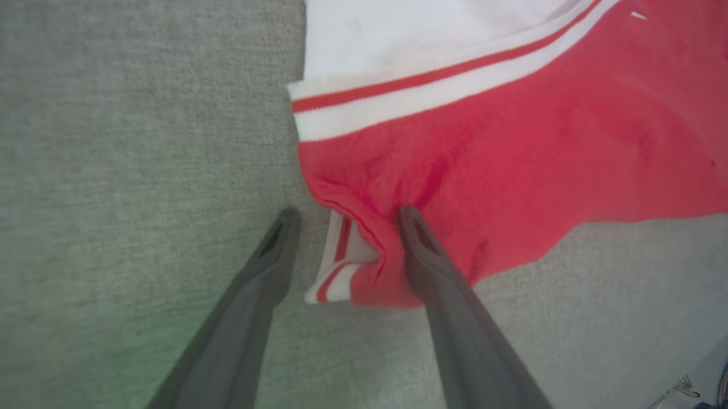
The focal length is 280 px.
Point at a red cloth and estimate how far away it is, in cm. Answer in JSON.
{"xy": [540, 141], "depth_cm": 12.7}
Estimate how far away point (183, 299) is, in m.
0.086
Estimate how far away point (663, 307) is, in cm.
16.5
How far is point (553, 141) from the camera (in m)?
0.129
